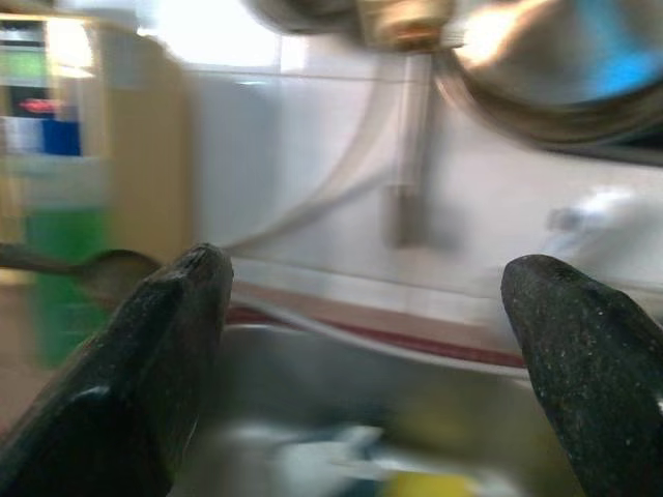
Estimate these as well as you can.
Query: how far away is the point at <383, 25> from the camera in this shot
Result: That's 279 mm.
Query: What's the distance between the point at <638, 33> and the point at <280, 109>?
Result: It's about 355 mm.
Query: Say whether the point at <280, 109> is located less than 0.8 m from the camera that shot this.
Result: Yes.
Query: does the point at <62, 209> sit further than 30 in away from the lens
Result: No.
